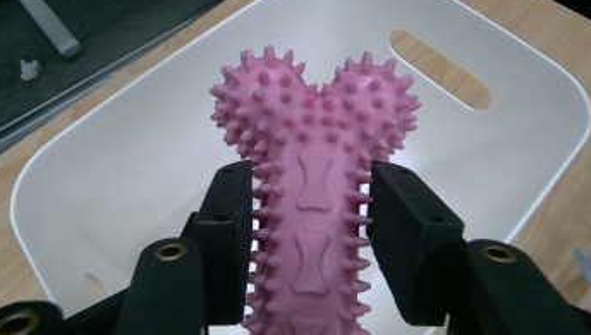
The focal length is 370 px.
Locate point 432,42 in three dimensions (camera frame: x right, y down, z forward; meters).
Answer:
(0.089, -0.083, 0.251)

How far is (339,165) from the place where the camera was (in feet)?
0.291

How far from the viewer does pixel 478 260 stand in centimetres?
6.7

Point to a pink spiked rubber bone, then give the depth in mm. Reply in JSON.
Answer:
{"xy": [310, 196], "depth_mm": 85}

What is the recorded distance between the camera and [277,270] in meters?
0.081

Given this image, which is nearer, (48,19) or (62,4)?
(48,19)

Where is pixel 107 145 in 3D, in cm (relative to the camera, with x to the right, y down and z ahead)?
(-10.6, -1.3, 20.4)

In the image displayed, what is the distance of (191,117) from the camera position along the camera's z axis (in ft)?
0.807

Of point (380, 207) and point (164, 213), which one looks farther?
point (164, 213)

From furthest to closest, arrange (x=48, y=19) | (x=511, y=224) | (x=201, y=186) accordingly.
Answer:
(x=48, y=19) > (x=201, y=186) > (x=511, y=224)

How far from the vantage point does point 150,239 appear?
0.958 feet

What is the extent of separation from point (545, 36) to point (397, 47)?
16.0cm

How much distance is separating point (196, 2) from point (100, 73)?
44.1 centimetres

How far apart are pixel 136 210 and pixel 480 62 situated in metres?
0.247

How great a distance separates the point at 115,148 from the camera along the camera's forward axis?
0.211 m

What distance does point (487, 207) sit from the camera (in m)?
0.270

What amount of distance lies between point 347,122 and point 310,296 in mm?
41

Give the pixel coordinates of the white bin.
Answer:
(512, 188)

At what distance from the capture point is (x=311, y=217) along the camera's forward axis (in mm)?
84
